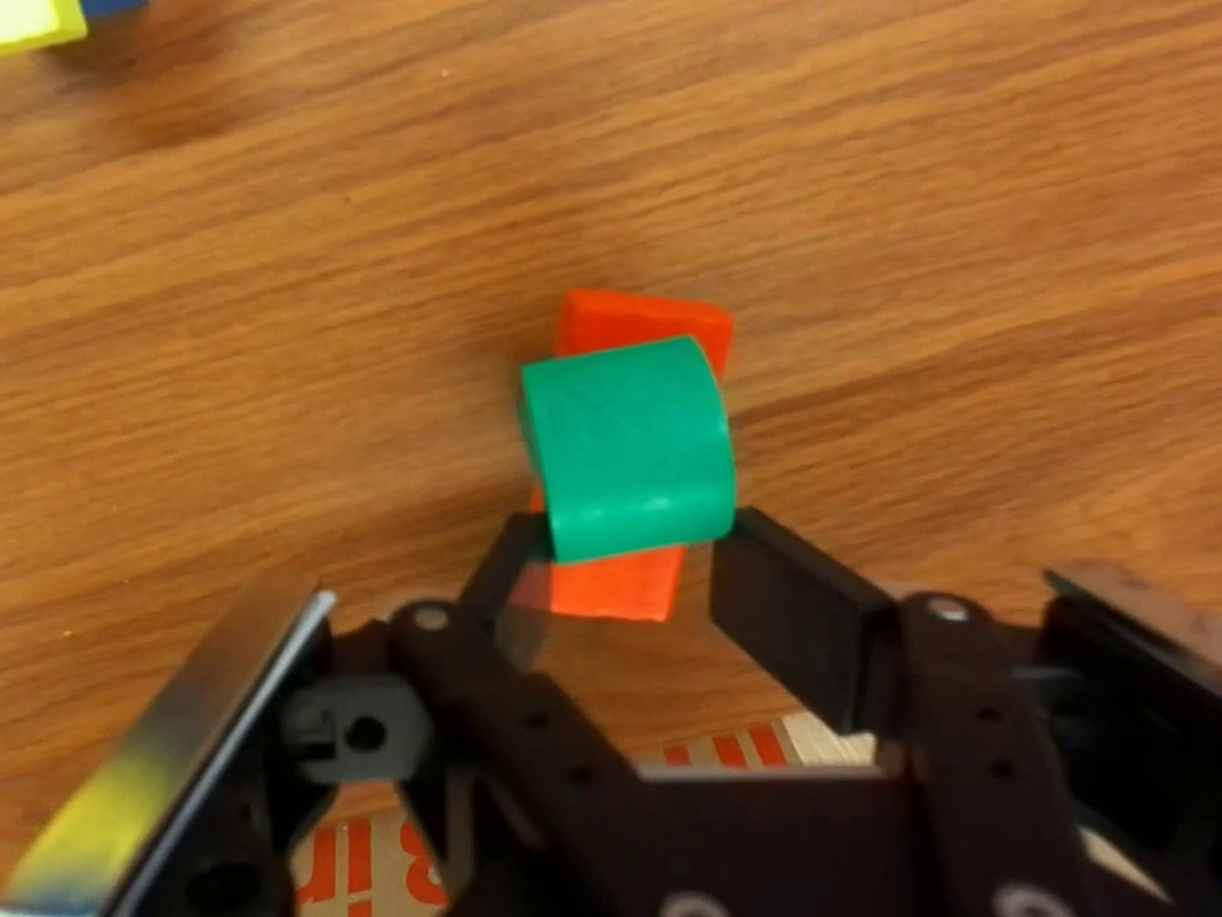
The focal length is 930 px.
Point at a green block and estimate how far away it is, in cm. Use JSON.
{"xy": [632, 446], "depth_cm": 15.0}
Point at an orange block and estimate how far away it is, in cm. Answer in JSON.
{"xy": [618, 587], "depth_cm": 18.4}
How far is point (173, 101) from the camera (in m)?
0.197
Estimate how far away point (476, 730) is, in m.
0.094
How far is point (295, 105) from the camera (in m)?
0.198
